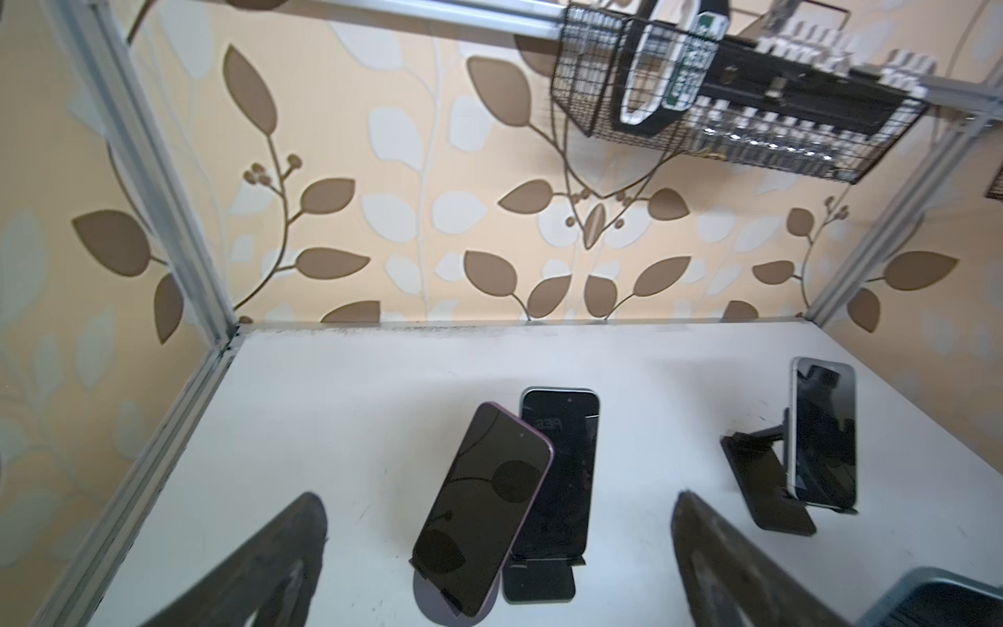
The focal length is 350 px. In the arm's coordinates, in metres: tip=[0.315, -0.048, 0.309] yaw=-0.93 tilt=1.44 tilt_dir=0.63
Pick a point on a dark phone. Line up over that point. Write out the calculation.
Dark phone: at (564, 466)
Where the gripper would land: below the image
Offset right in the image ≈ 0.080 m
Offset up in the image ≈ 0.131 m
Image right, in the arm's axes = (cos(yaw), sin(yaw)) = (cos(-0.93), sin(-0.93)) = (0.598, -0.802)
Image up, in the arm's axes = (-sin(yaw), cos(yaw)) = (0.802, 0.598)
Move = offset right · image right + offset up · image up = 0.080 · (0.598, -0.802) + 0.131 · (0.802, 0.598) = (0.153, 0.014) m
Goal = tip + move = (0.315, -0.048) + (0.153, 0.014) = (0.468, -0.034) m
Length of the move = √(0.153² + 0.014²) = 0.154 m
Lined up before the move (within 0.02 m)? 0.154 ≥ 0.02, so no
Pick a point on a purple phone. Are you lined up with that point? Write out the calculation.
Purple phone: at (483, 510)
Where the gripper would land: below the image
Offset right in the image ≈ 0.011 m
Offset up in the image ≈ 0.094 m
Image right, in the arm's axes = (cos(yaw), sin(yaw)) = (cos(-0.93), sin(-0.93)) = (0.598, -0.802)
Image up, in the arm's axes = (-sin(yaw), cos(yaw)) = (0.802, 0.598)
Move = offset right · image right + offset up · image up = 0.011 · (0.598, -0.802) + 0.094 · (0.802, 0.598) = (0.082, 0.047) m
Goal = tip + move = (0.315, -0.048) + (0.082, 0.047) = (0.397, -0.001) m
Length of the move = √(0.082² + 0.047²) = 0.095 m
Lined up (within 0.02 m)? 0.095 ≥ 0.02, so no
